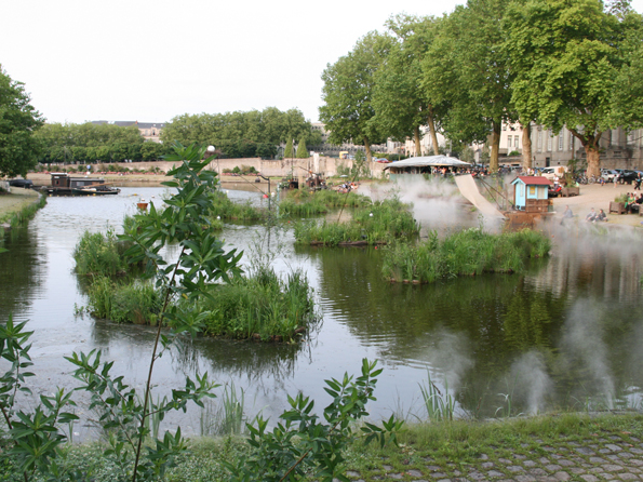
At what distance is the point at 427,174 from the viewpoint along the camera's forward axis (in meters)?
43.3

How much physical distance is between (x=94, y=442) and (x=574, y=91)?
3491 cm

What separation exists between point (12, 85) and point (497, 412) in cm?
4276

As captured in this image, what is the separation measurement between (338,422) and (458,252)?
1279 centimetres

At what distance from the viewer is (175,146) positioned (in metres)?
2.84

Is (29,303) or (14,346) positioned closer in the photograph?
(14,346)

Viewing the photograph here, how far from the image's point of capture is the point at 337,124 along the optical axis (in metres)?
61.2

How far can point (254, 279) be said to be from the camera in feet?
35.7

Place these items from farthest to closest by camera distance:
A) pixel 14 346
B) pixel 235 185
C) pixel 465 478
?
pixel 235 185
pixel 465 478
pixel 14 346

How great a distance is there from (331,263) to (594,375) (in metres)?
9.96

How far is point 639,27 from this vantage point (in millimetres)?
34593

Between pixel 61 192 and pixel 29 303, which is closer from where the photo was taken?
pixel 29 303

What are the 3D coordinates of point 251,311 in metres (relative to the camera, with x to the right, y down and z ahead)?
(-1.18, 1.19, 9.70)

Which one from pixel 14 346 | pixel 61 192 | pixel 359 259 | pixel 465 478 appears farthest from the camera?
pixel 61 192

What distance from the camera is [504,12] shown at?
3733 centimetres

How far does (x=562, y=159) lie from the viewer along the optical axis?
186 ft

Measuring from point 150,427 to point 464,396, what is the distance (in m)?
3.77

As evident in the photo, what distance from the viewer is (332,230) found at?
20498mm

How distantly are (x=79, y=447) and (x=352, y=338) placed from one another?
5.68m

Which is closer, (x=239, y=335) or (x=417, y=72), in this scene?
(x=239, y=335)

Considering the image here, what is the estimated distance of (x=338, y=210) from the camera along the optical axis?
34.4 metres

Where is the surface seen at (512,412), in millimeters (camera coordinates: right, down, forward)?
(2218, 1986, 6661)

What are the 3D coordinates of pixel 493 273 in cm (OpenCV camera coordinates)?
(465, 89, 1556)
